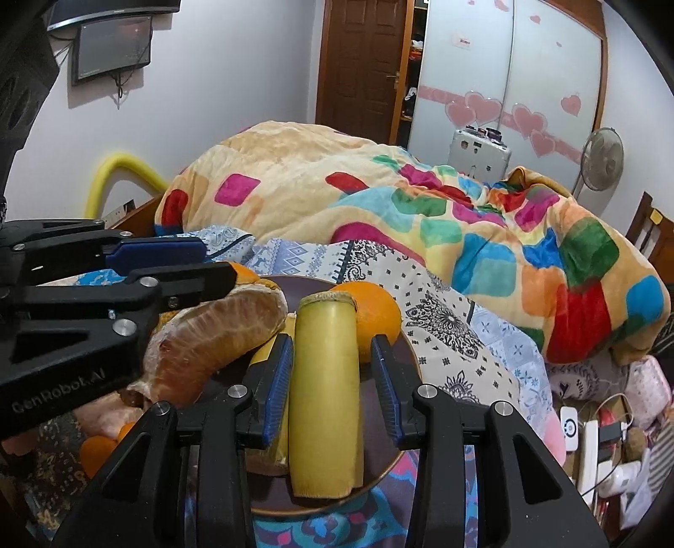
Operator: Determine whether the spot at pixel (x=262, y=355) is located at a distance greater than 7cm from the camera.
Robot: yep
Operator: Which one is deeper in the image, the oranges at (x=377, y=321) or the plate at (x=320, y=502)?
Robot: the oranges
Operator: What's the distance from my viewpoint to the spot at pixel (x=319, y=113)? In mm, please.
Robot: about 2265mm
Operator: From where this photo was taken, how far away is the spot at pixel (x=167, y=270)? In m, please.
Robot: about 0.089m
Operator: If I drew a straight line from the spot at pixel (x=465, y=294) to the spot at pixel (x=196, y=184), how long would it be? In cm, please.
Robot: about 62.9cm
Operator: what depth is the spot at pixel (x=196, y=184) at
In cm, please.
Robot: about 55.5cm
